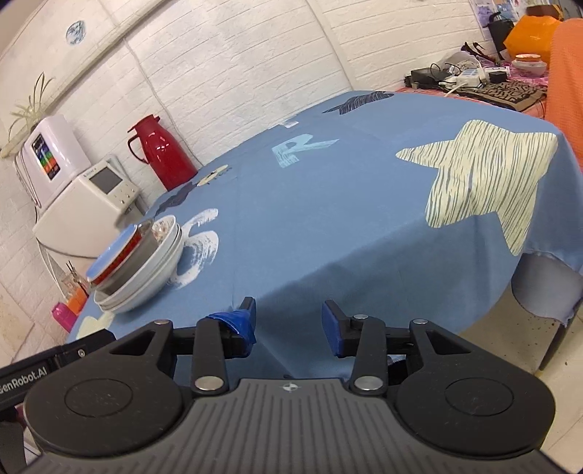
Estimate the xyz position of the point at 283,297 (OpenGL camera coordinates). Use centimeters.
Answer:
(-0.6, -5.1, -22.8)

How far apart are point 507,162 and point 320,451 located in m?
0.28

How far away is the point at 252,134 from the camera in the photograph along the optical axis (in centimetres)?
98.6

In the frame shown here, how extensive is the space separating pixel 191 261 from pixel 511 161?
404 millimetres

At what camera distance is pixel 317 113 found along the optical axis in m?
0.79

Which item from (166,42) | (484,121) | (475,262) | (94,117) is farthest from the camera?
(94,117)

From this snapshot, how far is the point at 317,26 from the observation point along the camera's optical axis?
79.9 cm

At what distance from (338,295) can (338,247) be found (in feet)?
0.14

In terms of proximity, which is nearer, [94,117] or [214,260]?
[214,260]

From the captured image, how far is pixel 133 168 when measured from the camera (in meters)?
0.96

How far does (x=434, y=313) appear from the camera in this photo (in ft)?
0.80

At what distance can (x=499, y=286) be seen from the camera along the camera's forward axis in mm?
242

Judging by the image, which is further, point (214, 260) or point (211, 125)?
point (211, 125)

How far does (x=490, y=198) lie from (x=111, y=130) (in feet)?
3.94

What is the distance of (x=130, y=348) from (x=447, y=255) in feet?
0.81

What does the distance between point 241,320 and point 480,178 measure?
23.4 cm

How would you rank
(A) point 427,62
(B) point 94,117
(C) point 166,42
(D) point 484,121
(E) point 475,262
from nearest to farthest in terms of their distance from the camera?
(E) point 475,262
(D) point 484,121
(C) point 166,42
(B) point 94,117
(A) point 427,62

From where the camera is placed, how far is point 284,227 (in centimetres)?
30.3

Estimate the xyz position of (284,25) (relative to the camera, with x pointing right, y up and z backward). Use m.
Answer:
(-0.025, 0.791, -0.788)

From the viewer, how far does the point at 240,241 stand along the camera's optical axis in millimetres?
329

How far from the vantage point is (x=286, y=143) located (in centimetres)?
62.7

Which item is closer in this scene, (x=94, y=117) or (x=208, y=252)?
(x=208, y=252)

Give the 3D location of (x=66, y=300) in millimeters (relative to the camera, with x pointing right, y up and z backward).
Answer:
(-992, -277, -869)
